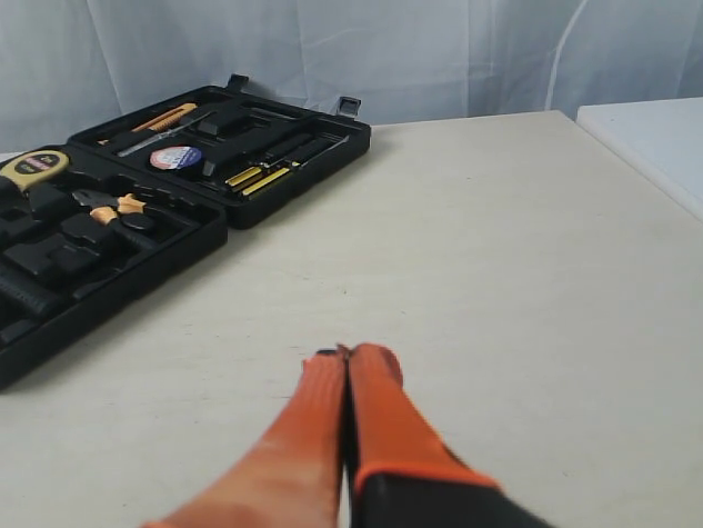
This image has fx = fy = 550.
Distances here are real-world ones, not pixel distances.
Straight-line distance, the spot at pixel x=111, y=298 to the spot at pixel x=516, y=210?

13.6 inches.

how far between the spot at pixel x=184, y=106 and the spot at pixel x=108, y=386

17.3 inches.

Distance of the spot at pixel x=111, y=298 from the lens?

15.1 inches.

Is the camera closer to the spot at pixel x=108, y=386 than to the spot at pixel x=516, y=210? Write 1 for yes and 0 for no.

1

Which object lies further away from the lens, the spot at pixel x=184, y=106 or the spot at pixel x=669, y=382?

The spot at pixel x=184, y=106.

